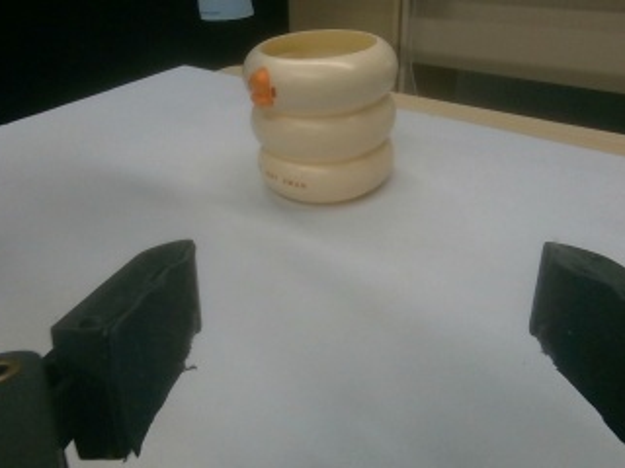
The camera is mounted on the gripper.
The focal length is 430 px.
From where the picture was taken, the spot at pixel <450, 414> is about 6.9 in away.
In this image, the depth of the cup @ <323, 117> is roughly 10.5 in.
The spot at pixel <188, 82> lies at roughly 21.5 in from the camera.
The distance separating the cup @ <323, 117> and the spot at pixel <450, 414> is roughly 7.1 in.
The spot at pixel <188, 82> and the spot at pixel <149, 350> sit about 21.1 in from each other.
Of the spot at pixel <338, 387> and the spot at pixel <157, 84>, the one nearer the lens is the spot at pixel <338, 387>.
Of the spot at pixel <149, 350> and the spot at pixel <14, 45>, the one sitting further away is the spot at pixel <14, 45>.
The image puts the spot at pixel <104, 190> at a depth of 13.4 in.
